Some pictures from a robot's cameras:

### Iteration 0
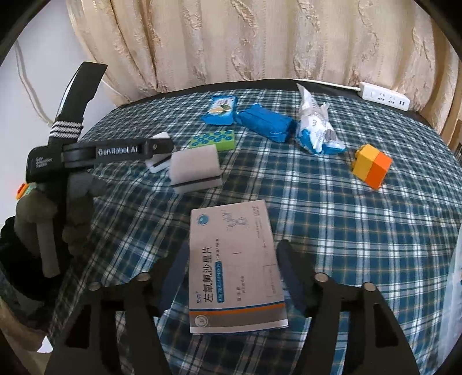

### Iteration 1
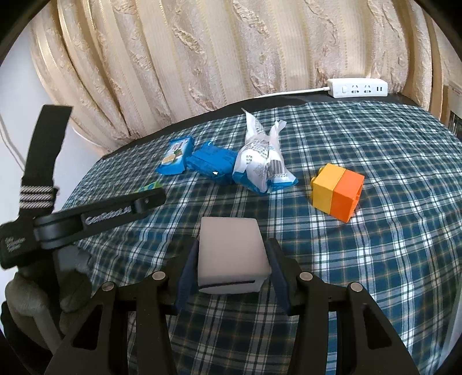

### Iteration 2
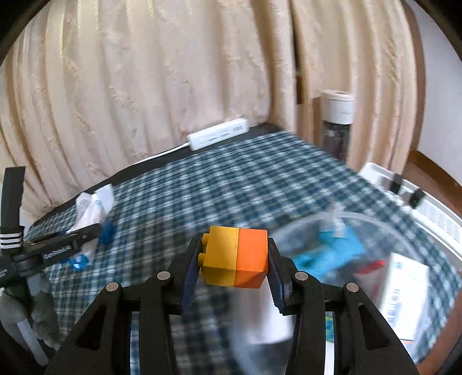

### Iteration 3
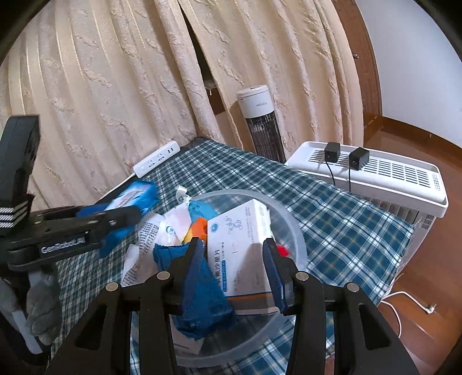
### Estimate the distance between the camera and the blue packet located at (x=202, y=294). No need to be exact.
About 13 cm

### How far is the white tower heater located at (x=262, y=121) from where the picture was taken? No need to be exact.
About 60 cm

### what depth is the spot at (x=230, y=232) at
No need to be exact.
About 16 cm

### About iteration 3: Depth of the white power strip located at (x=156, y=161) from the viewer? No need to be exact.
About 59 cm

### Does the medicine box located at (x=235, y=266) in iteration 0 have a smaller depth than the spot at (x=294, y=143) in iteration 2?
Yes

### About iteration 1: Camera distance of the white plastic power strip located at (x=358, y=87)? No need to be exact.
About 29 cm

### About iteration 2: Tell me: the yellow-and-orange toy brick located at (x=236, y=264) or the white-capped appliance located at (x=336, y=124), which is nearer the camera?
The yellow-and-orange toy brick

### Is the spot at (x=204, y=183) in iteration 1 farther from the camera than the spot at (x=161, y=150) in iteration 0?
Yes

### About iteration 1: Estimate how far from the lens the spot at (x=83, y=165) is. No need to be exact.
About 54 cm

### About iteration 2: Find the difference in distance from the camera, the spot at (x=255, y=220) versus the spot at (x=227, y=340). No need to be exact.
About 12 cm

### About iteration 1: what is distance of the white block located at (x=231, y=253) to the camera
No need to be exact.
About 10 cm

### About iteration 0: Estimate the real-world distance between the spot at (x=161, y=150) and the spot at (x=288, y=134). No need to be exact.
About 16 cm

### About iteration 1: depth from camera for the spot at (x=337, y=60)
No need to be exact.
About 28 cm

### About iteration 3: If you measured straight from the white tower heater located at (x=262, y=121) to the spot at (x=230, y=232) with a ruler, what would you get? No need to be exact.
About 54 cm

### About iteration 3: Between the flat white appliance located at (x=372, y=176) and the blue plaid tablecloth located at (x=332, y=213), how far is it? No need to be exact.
About 32 cm

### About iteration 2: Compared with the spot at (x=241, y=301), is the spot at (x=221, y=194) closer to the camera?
No

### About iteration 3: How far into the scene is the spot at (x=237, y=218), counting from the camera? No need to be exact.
About 17 cm

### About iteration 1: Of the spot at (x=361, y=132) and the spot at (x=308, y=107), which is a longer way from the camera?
The spot at (x=308, y=107)

